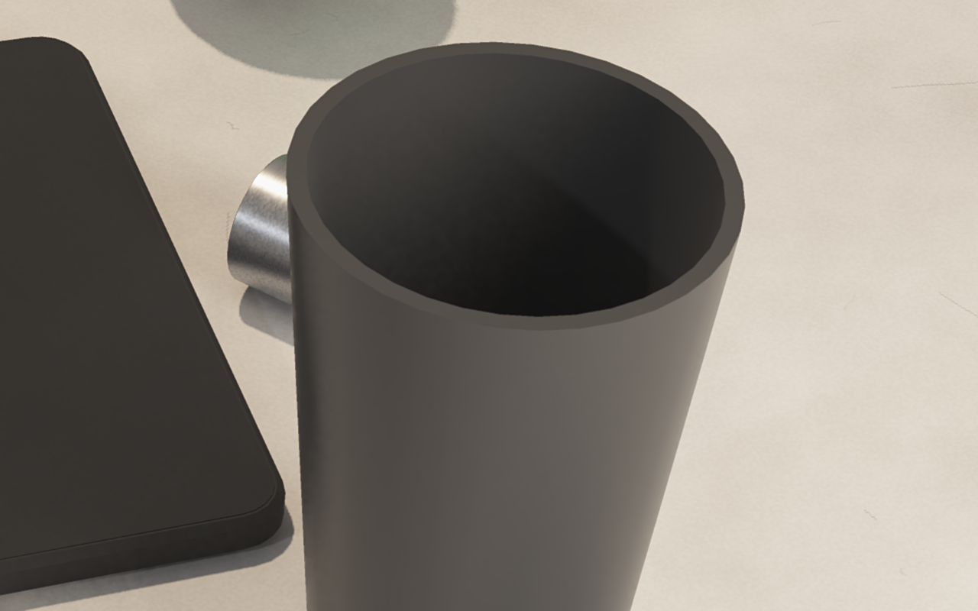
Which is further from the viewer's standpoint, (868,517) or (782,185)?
(782,185)

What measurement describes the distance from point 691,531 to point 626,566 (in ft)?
0.278

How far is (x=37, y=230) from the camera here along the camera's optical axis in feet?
2.336

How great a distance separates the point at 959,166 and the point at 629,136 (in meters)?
0.190

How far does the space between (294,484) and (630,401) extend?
0.133m

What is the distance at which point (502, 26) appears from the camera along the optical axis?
2.587ft

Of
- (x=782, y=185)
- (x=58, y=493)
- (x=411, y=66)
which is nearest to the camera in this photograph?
(x=411, y=66)

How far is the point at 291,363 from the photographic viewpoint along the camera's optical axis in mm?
702

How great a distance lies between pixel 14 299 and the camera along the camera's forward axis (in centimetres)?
69.6

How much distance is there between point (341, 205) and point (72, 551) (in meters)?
0.097

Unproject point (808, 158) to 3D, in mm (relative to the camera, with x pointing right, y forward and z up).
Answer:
(64, 763, 30)

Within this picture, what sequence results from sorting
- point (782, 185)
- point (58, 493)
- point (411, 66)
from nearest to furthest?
point (411, 66) < point (58, 493) < point (782, 185)

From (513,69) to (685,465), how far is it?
0.123 m

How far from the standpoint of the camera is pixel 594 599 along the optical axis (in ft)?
1.941

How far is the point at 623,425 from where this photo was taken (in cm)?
56.1

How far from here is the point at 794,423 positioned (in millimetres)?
702

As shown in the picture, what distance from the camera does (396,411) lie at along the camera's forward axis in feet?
1.830

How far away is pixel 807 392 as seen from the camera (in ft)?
2.325

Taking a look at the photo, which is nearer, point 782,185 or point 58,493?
point 58,493

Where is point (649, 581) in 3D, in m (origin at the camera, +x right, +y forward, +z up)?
(0.028, 0.666, -0.049)

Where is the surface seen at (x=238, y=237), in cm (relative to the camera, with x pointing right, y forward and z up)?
(-4.6, 70.1, 1.3)

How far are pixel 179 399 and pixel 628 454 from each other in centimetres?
13.5
